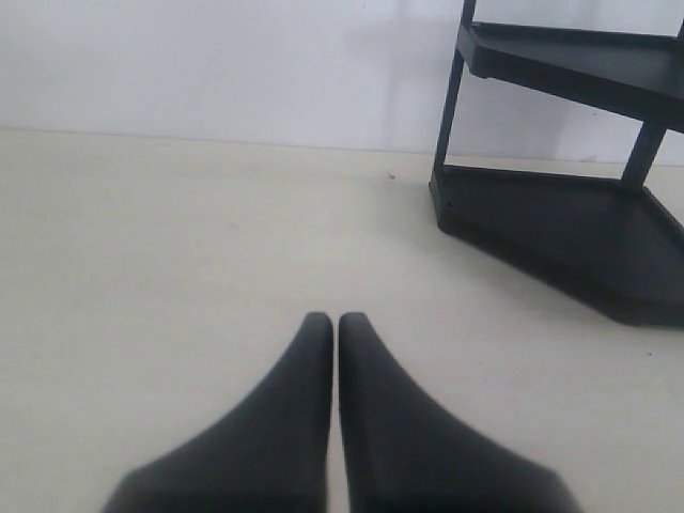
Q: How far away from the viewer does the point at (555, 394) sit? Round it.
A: 36 centimetres.
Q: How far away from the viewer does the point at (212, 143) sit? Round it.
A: 68 centimetres.
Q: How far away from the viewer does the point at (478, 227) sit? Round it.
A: 50 centimetres.
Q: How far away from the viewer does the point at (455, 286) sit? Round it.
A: 45 centimetres.
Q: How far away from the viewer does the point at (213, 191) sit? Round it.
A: 57 centimetres.
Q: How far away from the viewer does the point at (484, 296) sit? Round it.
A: 44 centimetres.
